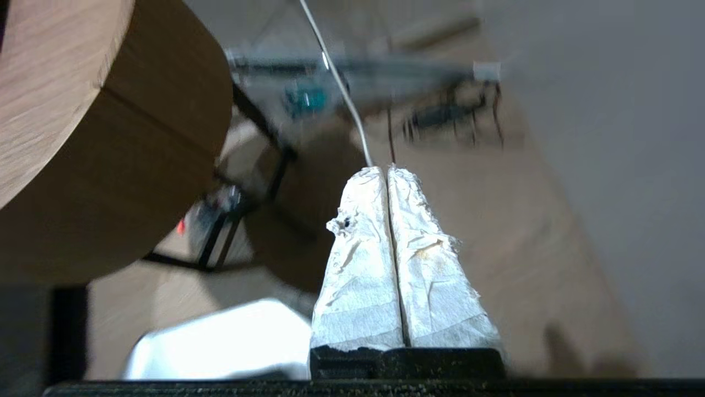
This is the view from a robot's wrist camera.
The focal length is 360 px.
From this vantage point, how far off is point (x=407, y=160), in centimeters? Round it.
The depth is 82 cm.
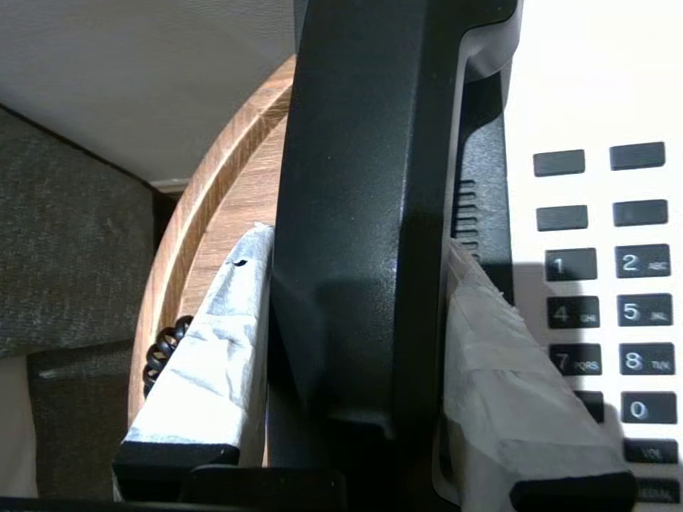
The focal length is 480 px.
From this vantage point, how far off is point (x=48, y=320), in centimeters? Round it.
The depth is 51 cm.
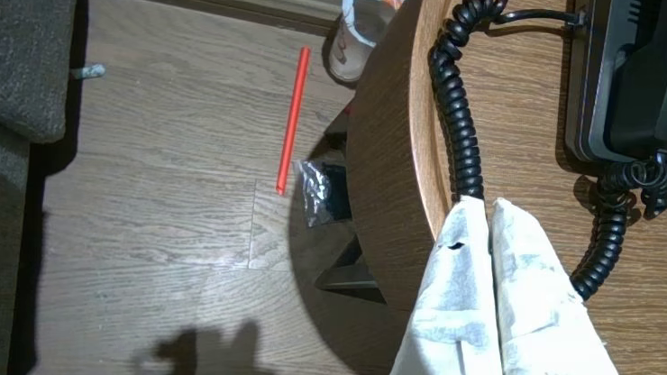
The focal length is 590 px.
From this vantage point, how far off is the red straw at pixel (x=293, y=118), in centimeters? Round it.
The depth is 95 cm.
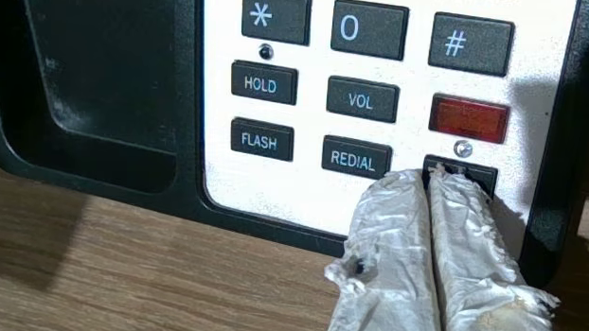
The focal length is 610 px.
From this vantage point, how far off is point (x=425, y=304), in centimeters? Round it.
The depth is 8 cm.
